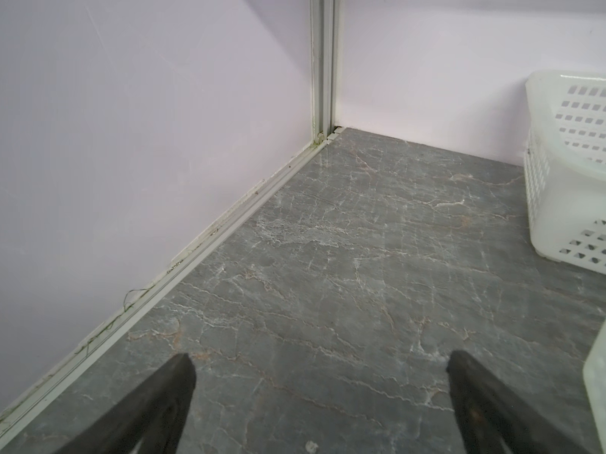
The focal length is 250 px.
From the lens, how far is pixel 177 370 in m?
0.088

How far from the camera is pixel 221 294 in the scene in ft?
0.765

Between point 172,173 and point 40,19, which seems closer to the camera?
point 40,19

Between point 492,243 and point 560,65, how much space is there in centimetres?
25.1

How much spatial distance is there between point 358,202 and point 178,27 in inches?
9.71

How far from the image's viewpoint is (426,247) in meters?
0.253

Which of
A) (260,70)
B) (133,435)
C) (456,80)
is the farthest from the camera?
(456,80)

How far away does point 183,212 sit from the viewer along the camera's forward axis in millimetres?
309

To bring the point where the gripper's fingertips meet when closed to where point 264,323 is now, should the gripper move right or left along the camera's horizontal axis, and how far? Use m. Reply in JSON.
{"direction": "left", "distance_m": 0.035}

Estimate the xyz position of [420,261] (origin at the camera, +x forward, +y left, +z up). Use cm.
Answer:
(24.3, -11.5, -3.1)

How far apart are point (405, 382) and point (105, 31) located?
327mm

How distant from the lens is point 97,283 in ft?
0.827

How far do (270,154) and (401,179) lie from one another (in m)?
0.203

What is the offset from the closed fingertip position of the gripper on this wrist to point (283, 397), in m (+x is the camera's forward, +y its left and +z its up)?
(0.077, 0.016, -0.057)

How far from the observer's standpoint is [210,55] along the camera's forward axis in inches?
10.89

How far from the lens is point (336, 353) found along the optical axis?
18.9 centimetres

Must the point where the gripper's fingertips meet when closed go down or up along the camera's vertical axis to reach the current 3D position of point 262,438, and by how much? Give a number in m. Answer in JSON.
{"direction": "down", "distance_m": 0.071}

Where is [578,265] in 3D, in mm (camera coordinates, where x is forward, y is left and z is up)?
(212, -243, -31)

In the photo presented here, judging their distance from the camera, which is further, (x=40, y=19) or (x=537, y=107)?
(x=537, y=107)

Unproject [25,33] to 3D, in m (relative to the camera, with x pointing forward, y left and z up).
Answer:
(0.170, 0.176, 0.115)

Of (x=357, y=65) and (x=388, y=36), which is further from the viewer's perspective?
(x=357, y=65)

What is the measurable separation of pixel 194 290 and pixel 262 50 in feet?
0.947

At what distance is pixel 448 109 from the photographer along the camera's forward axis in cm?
39.1

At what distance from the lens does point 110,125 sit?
222mm

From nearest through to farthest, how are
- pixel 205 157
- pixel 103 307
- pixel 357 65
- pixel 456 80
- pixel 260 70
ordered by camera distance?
1. pixel 103 307
2. pixel 205 157
3. pixel 260 70
4. pixel 456 80
5. pixel 357 65

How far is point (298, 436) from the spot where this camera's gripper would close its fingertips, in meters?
0.094

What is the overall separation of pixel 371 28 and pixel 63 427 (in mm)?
530
